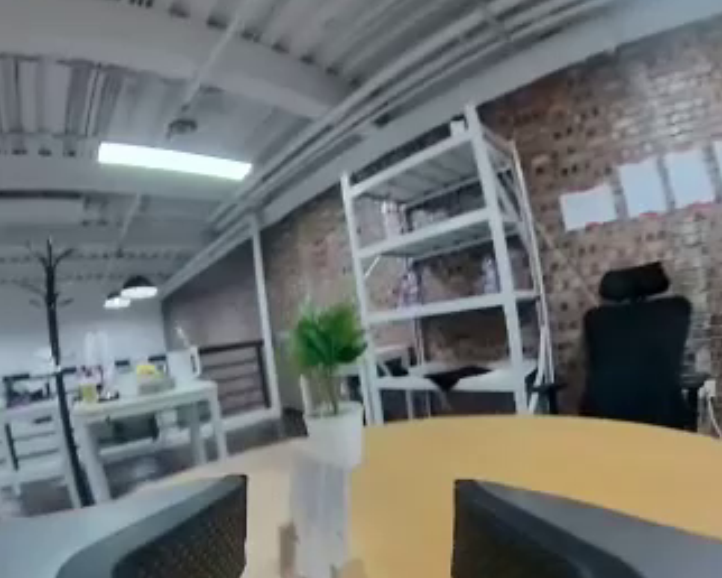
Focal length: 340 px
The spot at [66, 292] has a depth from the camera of 4.2 m.
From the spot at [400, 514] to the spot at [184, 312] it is 6.0 m.
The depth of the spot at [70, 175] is 2.6 m.
